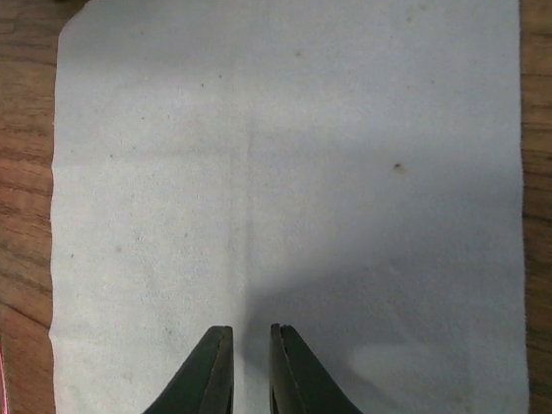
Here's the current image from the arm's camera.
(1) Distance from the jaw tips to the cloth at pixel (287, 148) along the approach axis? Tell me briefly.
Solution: 2.5 centimetres ahead.
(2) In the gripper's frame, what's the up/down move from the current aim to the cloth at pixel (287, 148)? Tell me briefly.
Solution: The cloth at pixel (287, 148) is 4.4 centimetres up.
